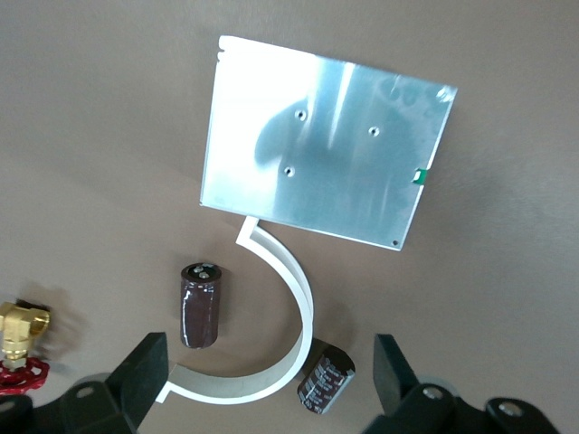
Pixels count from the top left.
The dark cylindrical capacitor at (200, 278) doesn't move. Which way, right or left, does the dark electrolytic capacitor at (332, 372) need to travel in the image to reach it?
left
To head to the dark electrolytic capacitor at (332, 372), should the dark cylindrical capacitor at (200, 278) move down or up in the image?
down
